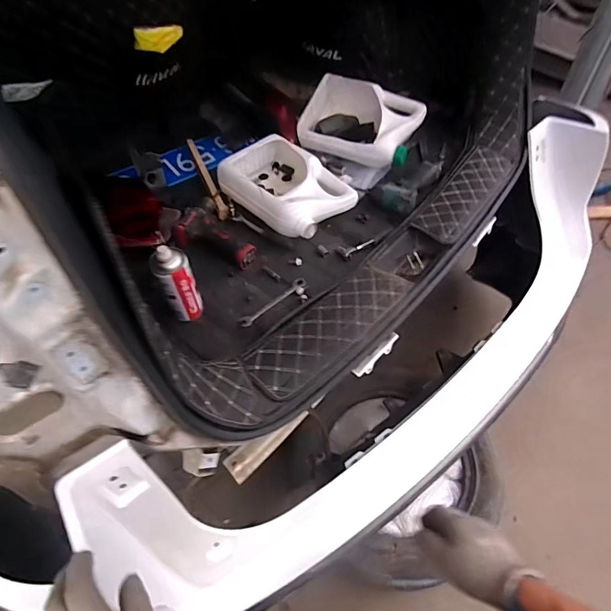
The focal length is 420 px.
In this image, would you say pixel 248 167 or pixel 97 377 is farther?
pixel 248 167

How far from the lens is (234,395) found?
0.669 metres

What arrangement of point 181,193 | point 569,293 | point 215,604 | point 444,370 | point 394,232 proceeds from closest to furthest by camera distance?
point 215,604 → point 394,232 → point 181,193 → point 569,293 → point 444,370

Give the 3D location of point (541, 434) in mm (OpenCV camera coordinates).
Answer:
(789, 433, 1394)

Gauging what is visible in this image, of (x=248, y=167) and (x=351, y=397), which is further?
(x=351, y=397)

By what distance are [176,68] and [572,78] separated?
204.9 cm

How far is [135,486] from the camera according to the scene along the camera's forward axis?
0.601m

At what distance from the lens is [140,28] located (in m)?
0.945

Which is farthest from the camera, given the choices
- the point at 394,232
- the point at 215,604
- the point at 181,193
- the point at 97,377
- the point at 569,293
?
the point at 569,293

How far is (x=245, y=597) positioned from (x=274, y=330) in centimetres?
48.2

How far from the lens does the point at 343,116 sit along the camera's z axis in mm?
1148

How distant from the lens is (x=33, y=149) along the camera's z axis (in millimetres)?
399

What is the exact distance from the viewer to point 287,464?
117.4 centimetres

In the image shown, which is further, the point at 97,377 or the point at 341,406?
the point at 341,406

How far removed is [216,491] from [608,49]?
2499 mm

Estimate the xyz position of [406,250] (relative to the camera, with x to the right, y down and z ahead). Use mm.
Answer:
(223, -123, 924)

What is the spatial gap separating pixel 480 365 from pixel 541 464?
636 mm

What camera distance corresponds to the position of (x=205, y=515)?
1.285 m

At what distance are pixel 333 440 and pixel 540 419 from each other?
741mm

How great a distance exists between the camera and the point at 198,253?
36.52 inches

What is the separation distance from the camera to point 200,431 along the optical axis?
61.3 centimetres

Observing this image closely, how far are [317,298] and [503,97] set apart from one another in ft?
2.421

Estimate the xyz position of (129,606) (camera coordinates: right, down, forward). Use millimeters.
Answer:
(-169, 290, 401)
